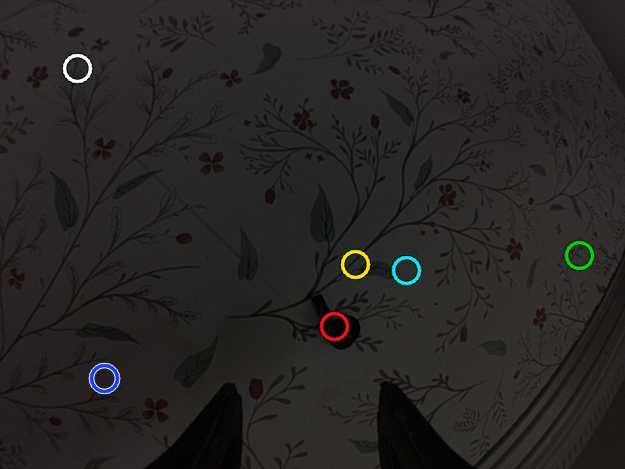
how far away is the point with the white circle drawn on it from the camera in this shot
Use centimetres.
15.3
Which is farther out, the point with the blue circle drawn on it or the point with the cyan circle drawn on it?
point with the cyan circle drawn on it
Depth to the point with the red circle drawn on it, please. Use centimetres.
16.3
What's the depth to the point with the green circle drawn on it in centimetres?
24.1
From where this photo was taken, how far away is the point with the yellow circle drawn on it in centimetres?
18.0
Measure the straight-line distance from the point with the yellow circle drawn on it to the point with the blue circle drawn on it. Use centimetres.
14.8
